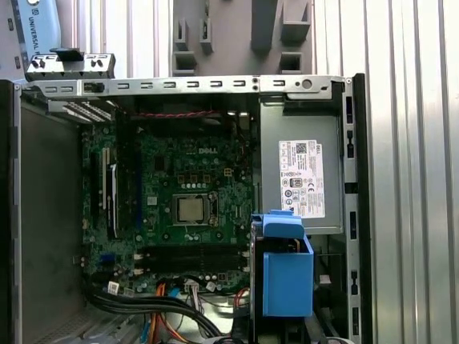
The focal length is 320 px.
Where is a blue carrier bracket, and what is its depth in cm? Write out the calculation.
Pixel: (287, 270)
Edge pixels: (263, 264), (313, 263)
Size in the image = √((313 − 263)² + (264 − 263)²) = 50 px
Real size ≈ 2.0 cm
Distance = focal length × real size ÷ size in the image = 320 × 2.0 ÷ 50 = 12.8 cm
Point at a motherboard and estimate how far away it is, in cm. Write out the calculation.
Pixel: (168, 200)
Edge pixels: (83, 206), (252, 206)
Size in the image = 252 − 83 = 169 px
Real size ≈ 24.1 cm
Distance = focal length × real size ÷ size in the image = 320 × 24.1 ÷ 169 = 45.6 cm
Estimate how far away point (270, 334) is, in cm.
13.3
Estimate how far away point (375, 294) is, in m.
0.467
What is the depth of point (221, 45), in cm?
46.8
